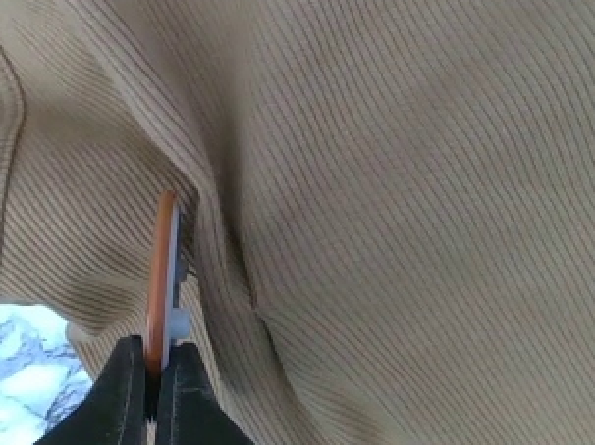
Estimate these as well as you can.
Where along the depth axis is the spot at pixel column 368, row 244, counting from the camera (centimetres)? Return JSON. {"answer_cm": 16.6}
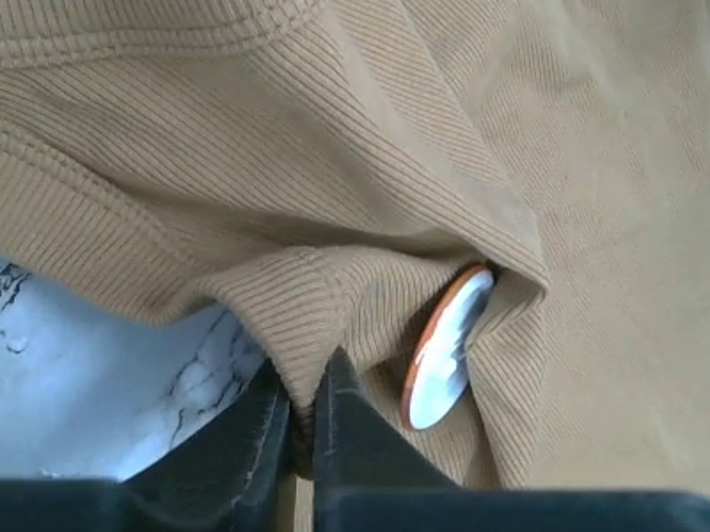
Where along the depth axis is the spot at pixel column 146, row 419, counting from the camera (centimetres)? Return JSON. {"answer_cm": 15.9}
